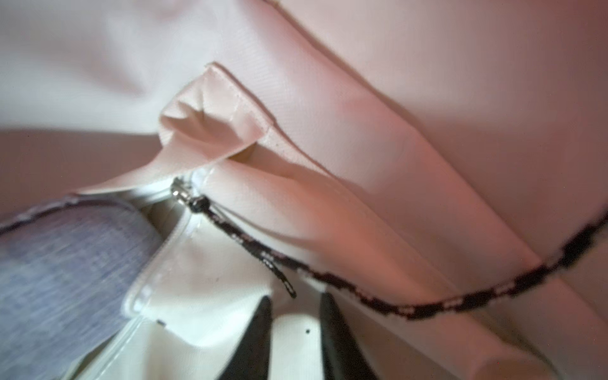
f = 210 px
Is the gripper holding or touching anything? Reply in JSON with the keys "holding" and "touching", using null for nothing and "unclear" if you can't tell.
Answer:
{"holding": null, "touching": "unclear"}
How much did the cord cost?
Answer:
Can't tell from the photo.
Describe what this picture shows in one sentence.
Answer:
A close view of pale, pinkish-white fabric with a partly open zipper, a black and white cord tied to its metal pull, some blue-grey fabric at the left, and two dark gripper fingers at the bottom.
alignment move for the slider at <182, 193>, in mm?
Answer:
left: 45; up: 45
